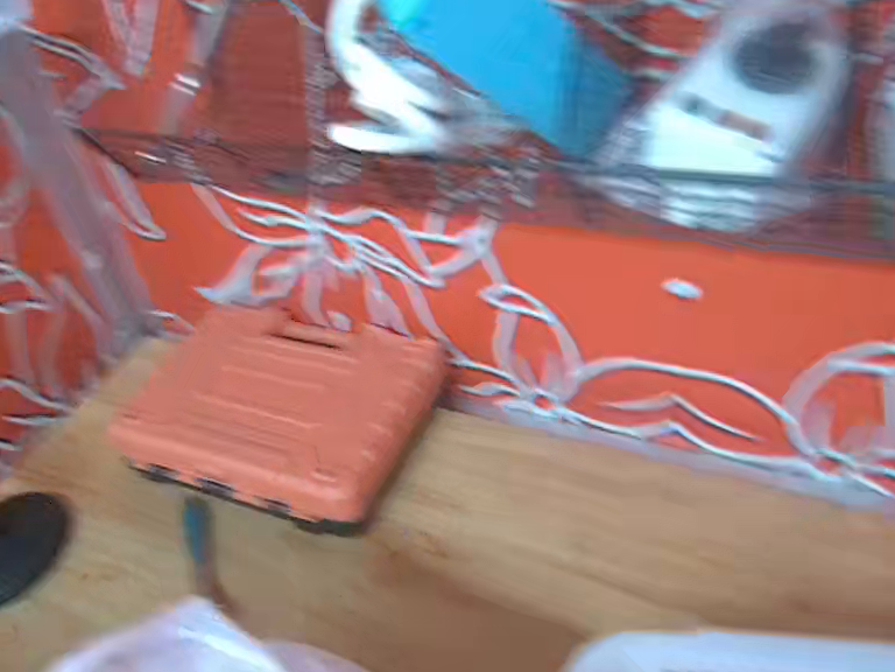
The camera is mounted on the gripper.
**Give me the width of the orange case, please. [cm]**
17.4 cm

